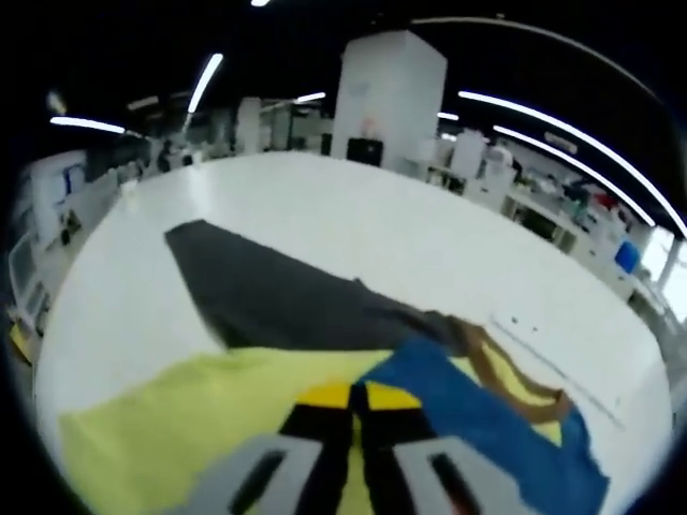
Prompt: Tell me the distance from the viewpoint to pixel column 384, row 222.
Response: 41.0 cm

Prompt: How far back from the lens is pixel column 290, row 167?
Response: 81.8 cm

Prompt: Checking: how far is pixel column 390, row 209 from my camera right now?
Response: 48.1 cm

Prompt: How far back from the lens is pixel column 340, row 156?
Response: 257.2 cm

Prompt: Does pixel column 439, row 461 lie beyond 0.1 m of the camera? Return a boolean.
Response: False

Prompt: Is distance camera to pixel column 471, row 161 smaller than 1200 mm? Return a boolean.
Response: False

